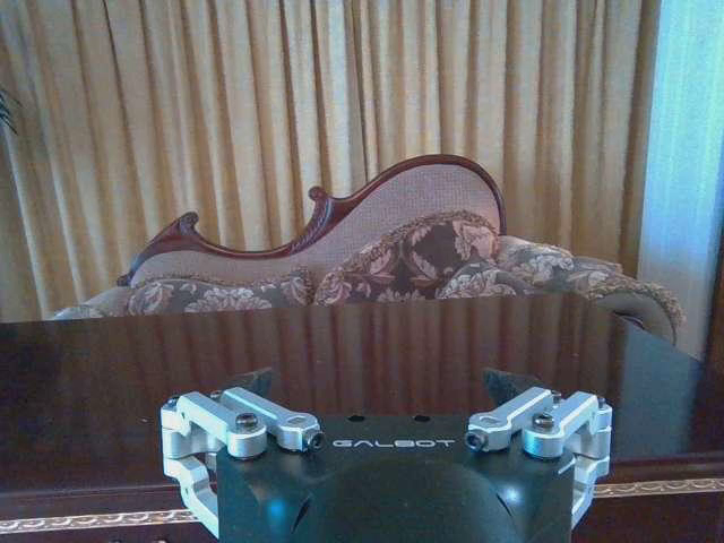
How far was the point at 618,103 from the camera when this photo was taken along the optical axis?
2.403 m

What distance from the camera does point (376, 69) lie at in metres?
2.319

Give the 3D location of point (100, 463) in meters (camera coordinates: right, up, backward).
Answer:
(-0.228, -0.169, -0.389)

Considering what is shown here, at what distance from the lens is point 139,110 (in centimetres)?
231.6

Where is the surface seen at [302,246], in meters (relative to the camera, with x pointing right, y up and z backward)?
(-0.240, 0.121, -1.957)

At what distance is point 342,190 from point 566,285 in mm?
1406

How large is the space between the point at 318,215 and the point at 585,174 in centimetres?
159.5

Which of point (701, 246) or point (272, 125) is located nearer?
point (701, 246)

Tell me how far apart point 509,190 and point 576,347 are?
81.19 inches

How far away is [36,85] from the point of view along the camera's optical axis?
226.8 cm

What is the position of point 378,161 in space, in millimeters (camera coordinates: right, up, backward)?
(117, 614, -2420)

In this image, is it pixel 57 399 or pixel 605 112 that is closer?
pixel 57 399

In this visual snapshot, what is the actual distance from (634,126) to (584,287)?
1.785 metres

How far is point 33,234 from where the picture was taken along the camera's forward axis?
240.3 centimetres

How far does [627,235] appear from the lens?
99.96 inches

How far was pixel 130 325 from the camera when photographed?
737 millimetres

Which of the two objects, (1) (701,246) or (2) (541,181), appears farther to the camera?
(2) (541,181)

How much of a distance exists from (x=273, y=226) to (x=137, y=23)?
48.27 inches

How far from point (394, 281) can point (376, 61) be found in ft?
4.290

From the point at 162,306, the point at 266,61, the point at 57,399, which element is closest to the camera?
the point at 57,399

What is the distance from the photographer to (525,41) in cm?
231.9

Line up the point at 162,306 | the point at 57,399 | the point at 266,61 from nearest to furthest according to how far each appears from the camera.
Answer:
the point at 57,399 → the point at 162,306 → the point at 266,61

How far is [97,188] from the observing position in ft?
7.898
